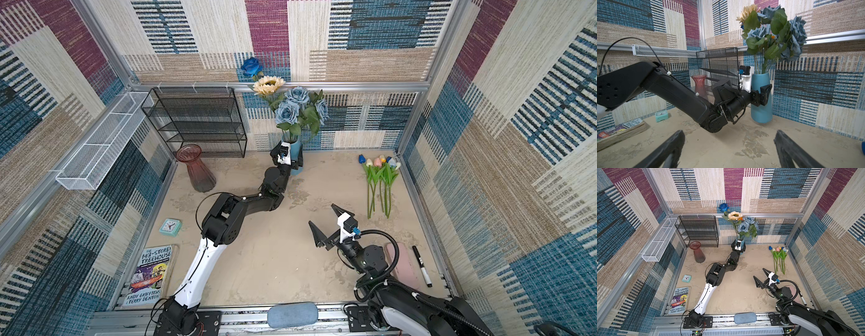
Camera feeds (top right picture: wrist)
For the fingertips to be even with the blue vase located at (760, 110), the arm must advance 25.6 cm.
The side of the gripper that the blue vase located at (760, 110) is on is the right.
